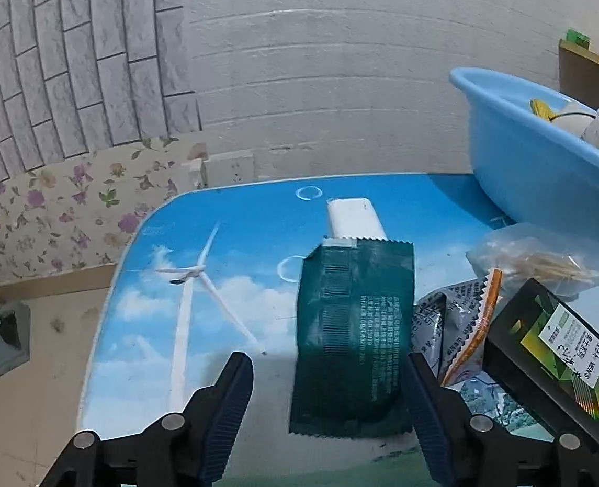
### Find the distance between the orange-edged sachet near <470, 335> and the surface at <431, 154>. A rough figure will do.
approx. 0.74 m

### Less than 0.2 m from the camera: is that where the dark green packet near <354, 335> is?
yes

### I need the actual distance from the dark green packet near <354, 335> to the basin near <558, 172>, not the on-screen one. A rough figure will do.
approx. 0.16 m

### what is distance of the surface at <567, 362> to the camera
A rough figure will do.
approx. 0.10 m

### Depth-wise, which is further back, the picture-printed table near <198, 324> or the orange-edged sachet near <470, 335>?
the picture-printed table

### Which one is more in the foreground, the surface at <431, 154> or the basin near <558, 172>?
the basin near <558, 172>

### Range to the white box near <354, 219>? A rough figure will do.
approx. 0.16 m

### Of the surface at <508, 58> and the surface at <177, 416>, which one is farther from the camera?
the surface at <508, 58>

